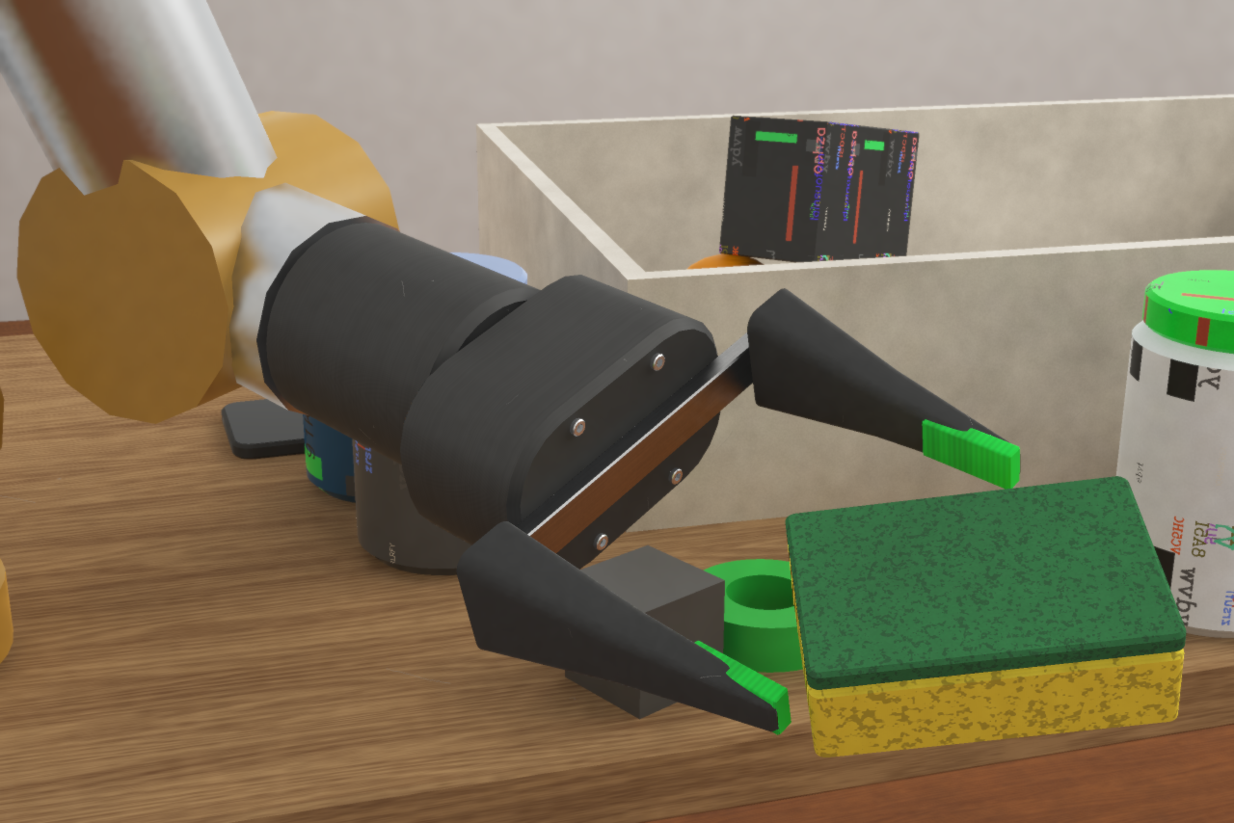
1. At what distance from the camera does the sponge near (982, 618) appear?
39.3 centimeters
2. Compare the depth of the box near (817, 190) and the spot at (459, 273). Which is farther?
the box near (817, 190)
3. How much further away from here is the spot at (198, 305) than the spot at (1158, 667)?
15.5 centimeters
4. The spot at (683, 476) is how far from the camera?
51.0 centimeters
5. quick q: the spot at (248, 395) under 150 centimeters from the cam? Return a boolean.
true
